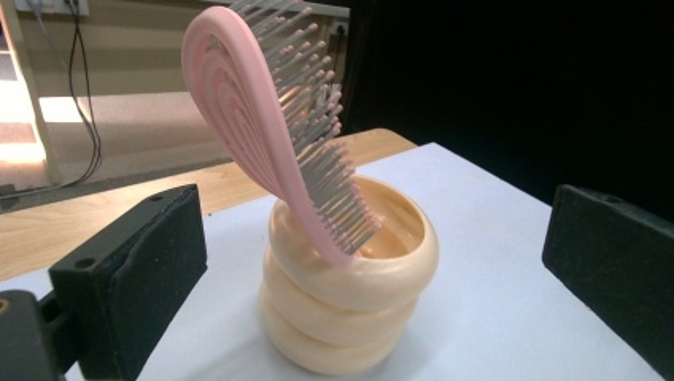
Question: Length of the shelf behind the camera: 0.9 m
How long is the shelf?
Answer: The shelf is 0.9 m long.

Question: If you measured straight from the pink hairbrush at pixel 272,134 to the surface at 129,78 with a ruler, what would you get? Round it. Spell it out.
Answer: fifty-six inches

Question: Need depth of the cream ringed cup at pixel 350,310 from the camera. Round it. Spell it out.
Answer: seven inches

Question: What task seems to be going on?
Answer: Putting a hairbrush into a cup, or taking it out

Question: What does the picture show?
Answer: A pink hairbrush leans in a cream ringed cup on a white surface, between two dark gripper fingers.

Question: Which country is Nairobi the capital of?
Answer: Nairobi is the capital of Kenya.

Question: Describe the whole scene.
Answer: A cream cup with a ringed shape stands on a white surface over a wooden tabletop, with a pink hairbrush resting in it. Dark gripper fingers show at the left and right edges. Behind the table are some cables at the left and a large black area at the right.

